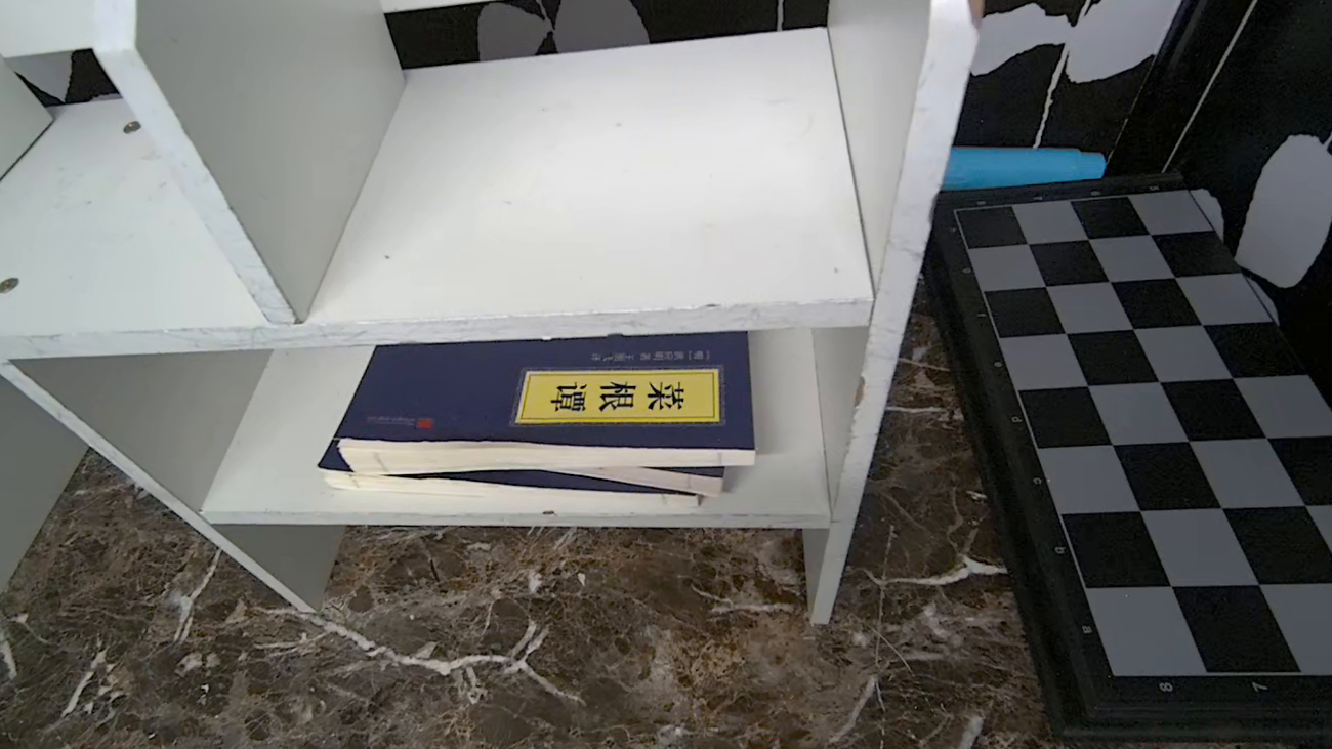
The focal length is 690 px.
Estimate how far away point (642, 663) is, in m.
0.40
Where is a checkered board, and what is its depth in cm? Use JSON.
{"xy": [1237, 599], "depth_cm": 33.6}
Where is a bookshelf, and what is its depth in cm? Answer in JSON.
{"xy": [301, 207], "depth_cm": 22.8}
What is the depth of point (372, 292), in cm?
23.4
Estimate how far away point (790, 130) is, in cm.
25.4
